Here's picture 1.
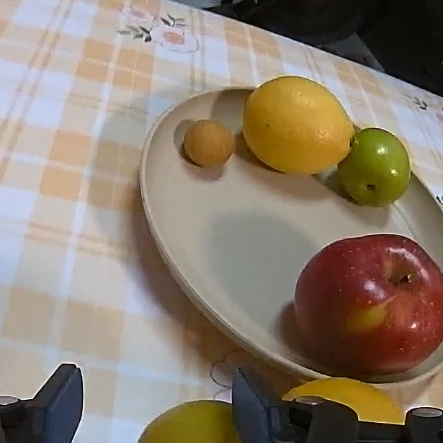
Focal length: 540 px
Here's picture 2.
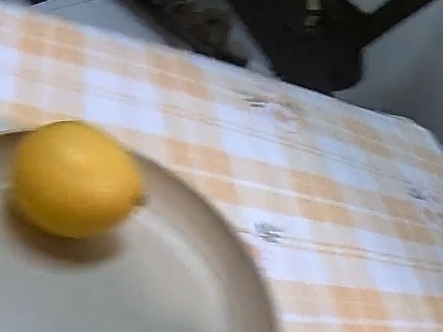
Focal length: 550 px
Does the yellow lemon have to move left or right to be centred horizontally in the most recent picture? Right
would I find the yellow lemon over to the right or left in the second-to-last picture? Right
